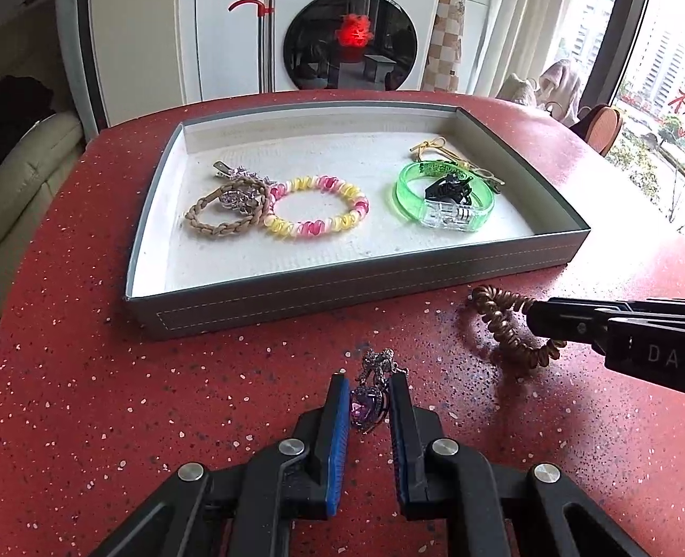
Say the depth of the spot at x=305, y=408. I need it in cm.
13.9cm.
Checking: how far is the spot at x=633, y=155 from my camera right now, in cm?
297.8cm.
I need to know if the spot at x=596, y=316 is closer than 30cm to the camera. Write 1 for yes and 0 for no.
1
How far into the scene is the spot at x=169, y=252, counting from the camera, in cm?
19.5cm.
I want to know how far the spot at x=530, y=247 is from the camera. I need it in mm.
178mm.
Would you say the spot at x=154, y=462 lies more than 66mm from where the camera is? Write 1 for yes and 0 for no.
1
